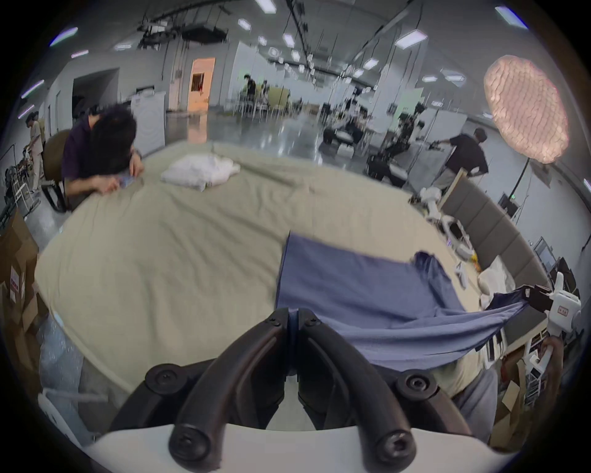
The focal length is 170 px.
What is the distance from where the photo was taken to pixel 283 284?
347mm

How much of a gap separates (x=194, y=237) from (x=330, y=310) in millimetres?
352

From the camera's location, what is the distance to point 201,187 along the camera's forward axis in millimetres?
521

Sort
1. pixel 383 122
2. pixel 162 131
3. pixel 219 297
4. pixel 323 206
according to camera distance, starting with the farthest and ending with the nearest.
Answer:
pixel 383 122
pixel 162 131
pixel 323 206
pixel 219 297

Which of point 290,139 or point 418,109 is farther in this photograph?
point 290,139

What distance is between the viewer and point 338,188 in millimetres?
757

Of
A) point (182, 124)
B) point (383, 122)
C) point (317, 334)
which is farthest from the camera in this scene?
point (383, 122)

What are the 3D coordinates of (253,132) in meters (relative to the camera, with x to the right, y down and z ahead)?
(-0.870, -2.142, 3.096)

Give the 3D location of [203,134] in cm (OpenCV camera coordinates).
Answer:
(-175.0, -194.0, 261.0)

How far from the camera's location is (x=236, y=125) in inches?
133.02

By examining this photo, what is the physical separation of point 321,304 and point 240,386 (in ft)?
1.01

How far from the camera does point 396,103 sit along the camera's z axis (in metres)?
3.79

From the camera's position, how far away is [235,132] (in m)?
2.94

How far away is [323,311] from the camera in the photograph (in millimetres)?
325

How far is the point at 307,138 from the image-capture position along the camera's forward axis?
355.2 cm

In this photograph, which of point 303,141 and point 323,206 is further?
point 303,141

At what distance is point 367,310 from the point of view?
346 millimetres

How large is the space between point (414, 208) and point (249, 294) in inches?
40.35

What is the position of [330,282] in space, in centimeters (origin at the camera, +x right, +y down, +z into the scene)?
(7.8, 10.2, 38.0)

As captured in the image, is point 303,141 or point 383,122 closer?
point 303,141

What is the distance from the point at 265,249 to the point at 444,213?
1379 millimetres

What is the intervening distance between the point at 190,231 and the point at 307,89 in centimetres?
684.2

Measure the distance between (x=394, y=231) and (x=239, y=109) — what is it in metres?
6.30
